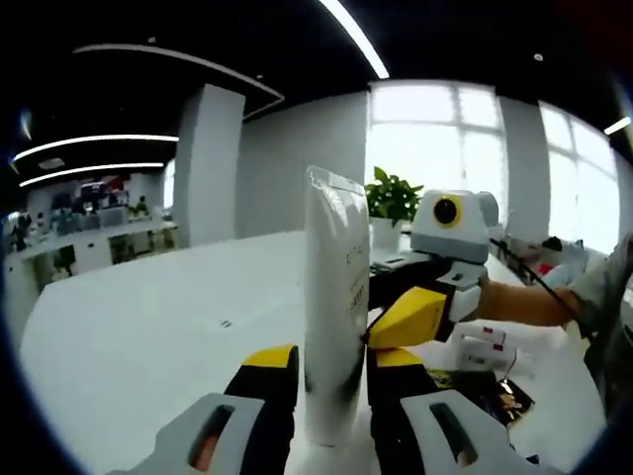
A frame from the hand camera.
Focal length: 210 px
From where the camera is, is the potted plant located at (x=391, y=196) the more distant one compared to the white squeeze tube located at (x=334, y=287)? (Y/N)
Y
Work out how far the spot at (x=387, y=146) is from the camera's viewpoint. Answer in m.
That's 2.339 m.
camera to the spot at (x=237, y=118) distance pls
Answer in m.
It's about 2.405 m away.
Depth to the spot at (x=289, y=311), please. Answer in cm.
Close to 34.4 cm.
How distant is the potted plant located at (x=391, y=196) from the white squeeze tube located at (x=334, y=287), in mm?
About 934 mm apart.
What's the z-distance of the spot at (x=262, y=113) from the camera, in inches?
Estimated at 122.7 in.
